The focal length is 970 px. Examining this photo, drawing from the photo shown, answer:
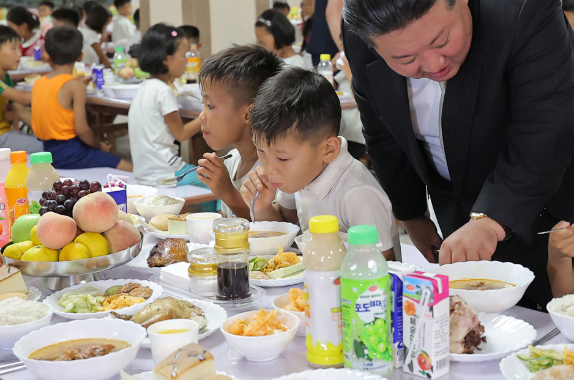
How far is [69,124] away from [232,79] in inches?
90.5

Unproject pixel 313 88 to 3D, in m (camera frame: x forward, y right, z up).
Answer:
(2.17, 0.06, 0.23)

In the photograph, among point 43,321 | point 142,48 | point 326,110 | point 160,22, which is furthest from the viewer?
point 160,22

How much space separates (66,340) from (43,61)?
6.54m

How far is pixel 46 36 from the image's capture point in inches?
189

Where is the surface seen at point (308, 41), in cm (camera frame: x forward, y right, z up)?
(653, 15, 101)

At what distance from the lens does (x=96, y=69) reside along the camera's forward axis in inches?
251

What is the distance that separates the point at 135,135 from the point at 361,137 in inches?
40.7

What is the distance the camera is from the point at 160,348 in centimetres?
155

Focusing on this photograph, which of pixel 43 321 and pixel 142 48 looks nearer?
pixel 43 321

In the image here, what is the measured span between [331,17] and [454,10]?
11.1ft

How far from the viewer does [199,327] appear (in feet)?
5.48

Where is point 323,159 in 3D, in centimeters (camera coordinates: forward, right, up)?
(223, 8, 7)

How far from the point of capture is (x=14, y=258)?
6.30ft

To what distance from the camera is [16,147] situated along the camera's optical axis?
15.9 ft

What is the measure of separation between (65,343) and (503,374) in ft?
2.31

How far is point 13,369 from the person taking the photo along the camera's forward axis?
63.2 inches

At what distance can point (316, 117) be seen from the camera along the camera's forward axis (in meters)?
2.17

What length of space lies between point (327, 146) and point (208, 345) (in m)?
0.71

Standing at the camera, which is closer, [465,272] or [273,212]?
[465,272]

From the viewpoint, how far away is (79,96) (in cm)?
476

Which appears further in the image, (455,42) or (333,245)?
(455,42)

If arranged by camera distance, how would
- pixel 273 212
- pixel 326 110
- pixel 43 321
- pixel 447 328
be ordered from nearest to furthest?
pixel 447 328 < pixel 43 321 < pixel 326 110 < pixel 273 212
